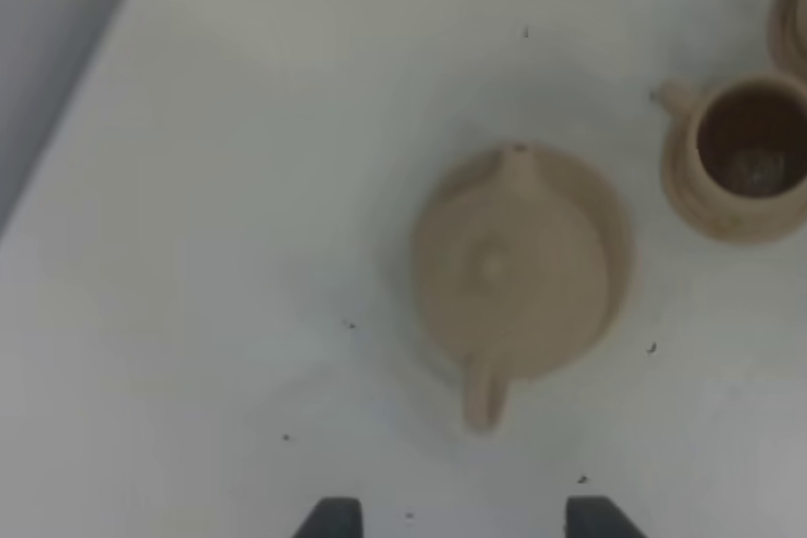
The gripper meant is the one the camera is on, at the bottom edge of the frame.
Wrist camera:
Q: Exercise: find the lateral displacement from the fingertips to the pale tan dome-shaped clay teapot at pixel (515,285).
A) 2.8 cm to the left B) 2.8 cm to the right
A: B
